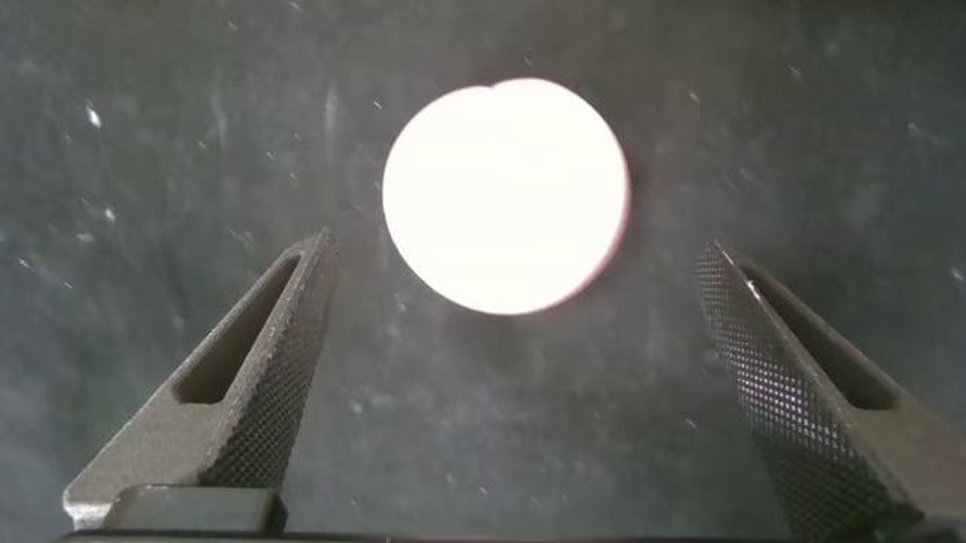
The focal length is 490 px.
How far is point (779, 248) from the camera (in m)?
0.16
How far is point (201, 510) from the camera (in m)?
0.06
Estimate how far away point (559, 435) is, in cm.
20.1
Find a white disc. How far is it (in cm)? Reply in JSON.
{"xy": [507, 193], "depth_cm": 13.2}
